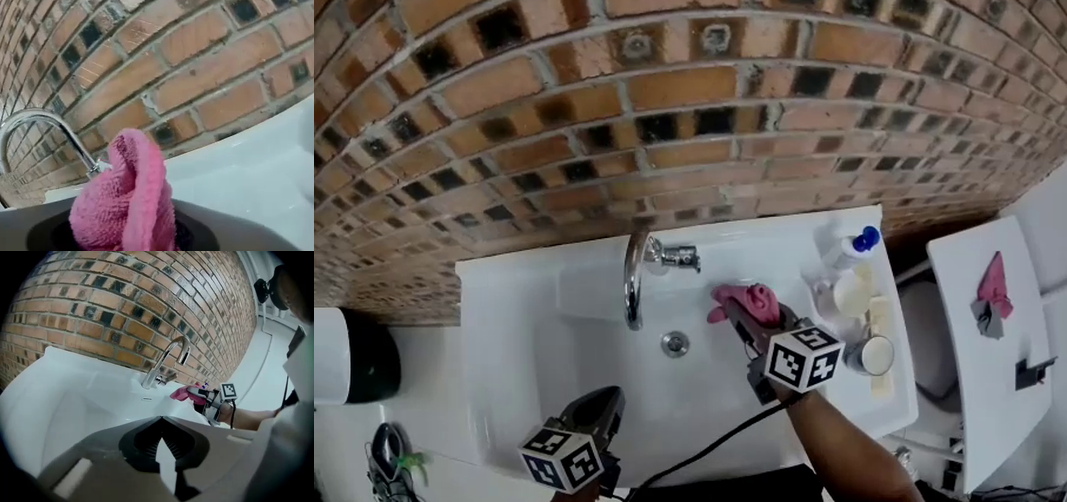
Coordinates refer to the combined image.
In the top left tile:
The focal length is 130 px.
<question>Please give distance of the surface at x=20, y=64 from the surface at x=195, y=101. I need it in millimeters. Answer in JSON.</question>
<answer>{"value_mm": 505}</answer>
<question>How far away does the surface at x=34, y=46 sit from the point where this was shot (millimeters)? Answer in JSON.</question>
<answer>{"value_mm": 236}</answer>
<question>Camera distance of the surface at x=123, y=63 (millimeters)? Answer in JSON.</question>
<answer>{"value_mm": 223}</answer>
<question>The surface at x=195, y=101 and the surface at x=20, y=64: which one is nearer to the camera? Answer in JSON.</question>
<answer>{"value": "surface at x=195, y=101"}</answer>
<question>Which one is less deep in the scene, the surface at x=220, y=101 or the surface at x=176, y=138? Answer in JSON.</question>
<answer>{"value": "surface at x=220, y=101"}</answer>
